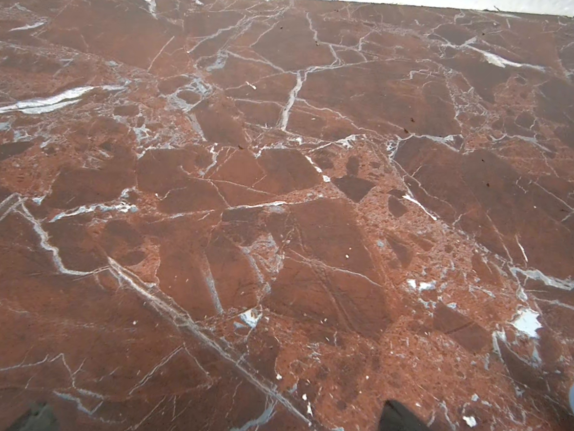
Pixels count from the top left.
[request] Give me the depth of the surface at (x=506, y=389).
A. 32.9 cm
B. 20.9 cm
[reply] B
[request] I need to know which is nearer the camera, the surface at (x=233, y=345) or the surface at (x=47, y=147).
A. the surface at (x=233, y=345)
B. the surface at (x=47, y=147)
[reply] A
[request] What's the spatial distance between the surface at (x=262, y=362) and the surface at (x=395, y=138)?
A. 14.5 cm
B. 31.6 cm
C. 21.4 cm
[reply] C
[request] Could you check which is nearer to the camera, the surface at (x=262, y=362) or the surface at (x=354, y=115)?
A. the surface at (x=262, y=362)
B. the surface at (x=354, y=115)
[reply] A
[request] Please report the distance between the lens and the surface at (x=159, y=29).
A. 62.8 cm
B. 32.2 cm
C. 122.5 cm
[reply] B
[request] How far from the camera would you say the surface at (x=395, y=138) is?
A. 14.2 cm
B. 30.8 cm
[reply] B
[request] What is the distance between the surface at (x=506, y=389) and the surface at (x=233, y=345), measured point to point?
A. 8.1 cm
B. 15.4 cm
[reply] B
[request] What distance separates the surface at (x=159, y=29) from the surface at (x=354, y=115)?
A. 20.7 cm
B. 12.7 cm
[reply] A
